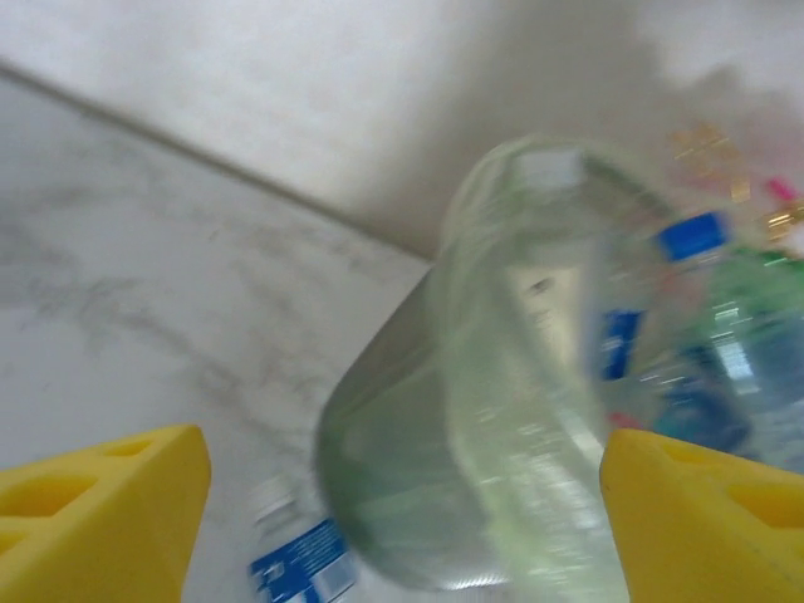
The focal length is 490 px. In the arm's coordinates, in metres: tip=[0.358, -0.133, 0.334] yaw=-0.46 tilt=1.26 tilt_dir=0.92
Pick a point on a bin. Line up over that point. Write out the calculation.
Bin: pixel (504, 415)
Spot straight below the gripper: below the picture
Gap right in the picture ≈ 0.087 m
Gap up in the picture ≈ 0.059 m
Picture right, in the arm's axes = (cos(yaw), sin(yaw)) = (cos(-0.46), sin(-0.46)) = (0.896, -0.444)
Picture up, in the arm's axes = (-sin(yaw), cos(yaw)) = (0.444, 0.896)
Move = gap right × picture right + gap up × picture up = 0.087 × (0.896, -0.444) + 0.059 × (0.444, 0.896) = (0.104, 0.014) m
Target = tip + move = (0.358, -0.133) + (0.104, 0.014) = (0.462, -0.119) m
Distance to move = √(0.104² + 0.014²) = 0.105 m
Lined up already (within 0.02 m)? 0.105 ≥ 0.02, so no
